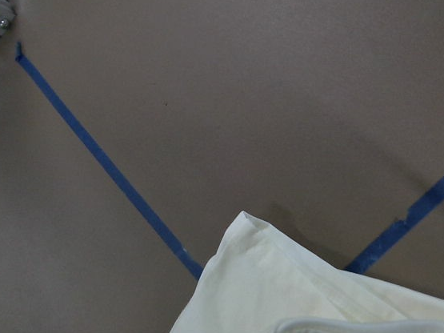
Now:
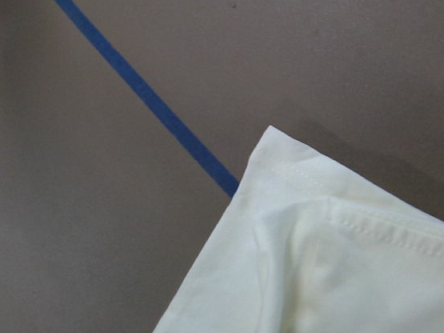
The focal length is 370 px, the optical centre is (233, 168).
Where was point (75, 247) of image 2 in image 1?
[50, 273]
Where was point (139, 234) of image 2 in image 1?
[98, 264]
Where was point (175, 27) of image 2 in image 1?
[125, 114]
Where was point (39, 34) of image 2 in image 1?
[23, 108]
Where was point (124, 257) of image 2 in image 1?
[87, 280]
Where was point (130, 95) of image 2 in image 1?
[92, 160]
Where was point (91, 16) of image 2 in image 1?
[64, 99]
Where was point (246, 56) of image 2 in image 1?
[173, 139]
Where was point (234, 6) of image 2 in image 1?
[166, 103]
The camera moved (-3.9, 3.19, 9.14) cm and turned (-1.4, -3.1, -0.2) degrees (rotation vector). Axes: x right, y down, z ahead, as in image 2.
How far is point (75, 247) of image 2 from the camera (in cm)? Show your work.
Same point in image 1: (50, 273)
Lens distortion: small
Corrected for the turn = (50, 273) rotated by (1.4, 3.1, 0.2) degrees = (75, 260)
Shift in y = 260 - 247 = 13 px
Pixels from centre = 260 - 168 = 92 px
Depth = (focal length * move down - pixels from centre * move ahead) / shift = (370 * 3.19 - 92 * 9.14) / 13 = (1180.3 - 840.88) / 13 = 339.42 / 13 = 26.1 cm
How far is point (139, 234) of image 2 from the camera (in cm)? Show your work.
Same point in image 1: (98, 264)
Lens distortion: small
Corrected for the turn = (98, 264) rotated by (1.4, 3.1, 0.2) degrees = (121, 252)
Shift in x = 121 - 139 = -18 px
Pixels from centre = 121 - 233 = -112 px
Depth = (focal length * move right - pixels from centre * move ahead) / shift = (370 * (-3.9) - (-112) * 9.14) / (-18) = (-1443 - (-1023.68)) / (-18) = -419.32 / (-18) = 23.3 cm
